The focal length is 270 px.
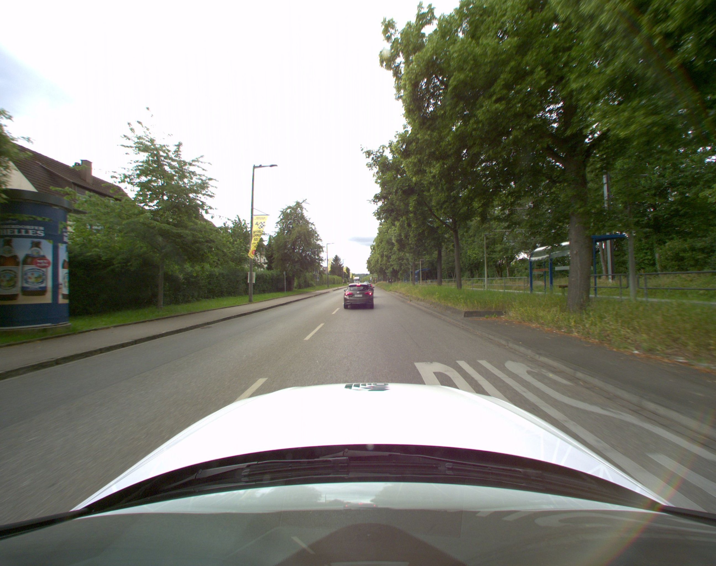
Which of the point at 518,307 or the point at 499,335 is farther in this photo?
the point at 518,307

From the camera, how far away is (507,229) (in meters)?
11.5

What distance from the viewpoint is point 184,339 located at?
8.38 metres

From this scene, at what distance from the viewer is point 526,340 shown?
20.6ft

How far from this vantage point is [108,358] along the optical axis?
6.18 m

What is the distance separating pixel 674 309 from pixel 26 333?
50.9 ft

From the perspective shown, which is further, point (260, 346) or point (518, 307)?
point (518, 307)

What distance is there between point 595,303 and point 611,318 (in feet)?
6.63

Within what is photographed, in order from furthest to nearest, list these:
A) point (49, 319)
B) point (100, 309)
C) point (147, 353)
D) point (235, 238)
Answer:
point (235, 238)
point (100, 309)
point (49, 319)
point (147, 353)

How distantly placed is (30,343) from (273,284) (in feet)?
93.9

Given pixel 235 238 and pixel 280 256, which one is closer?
pixel 235 238

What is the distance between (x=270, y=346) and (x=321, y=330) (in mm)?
2113

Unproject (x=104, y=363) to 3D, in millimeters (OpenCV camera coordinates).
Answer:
(-5590, 1742, 5791)

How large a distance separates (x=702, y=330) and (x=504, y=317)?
17.2ft

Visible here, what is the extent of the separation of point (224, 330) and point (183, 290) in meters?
11.4

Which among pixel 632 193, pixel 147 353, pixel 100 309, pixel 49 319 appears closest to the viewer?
pixel 147 353

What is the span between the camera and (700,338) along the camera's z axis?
445 centimetres

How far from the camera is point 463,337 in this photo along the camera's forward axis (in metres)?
7.28

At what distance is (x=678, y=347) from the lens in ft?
15.1

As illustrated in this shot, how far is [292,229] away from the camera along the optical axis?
3855cm

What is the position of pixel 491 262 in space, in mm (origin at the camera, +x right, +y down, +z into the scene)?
(19652, -2902, 40986)

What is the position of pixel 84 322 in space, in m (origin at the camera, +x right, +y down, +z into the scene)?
(-10.10, 1.49, 9.73)

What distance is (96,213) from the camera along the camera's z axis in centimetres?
1256
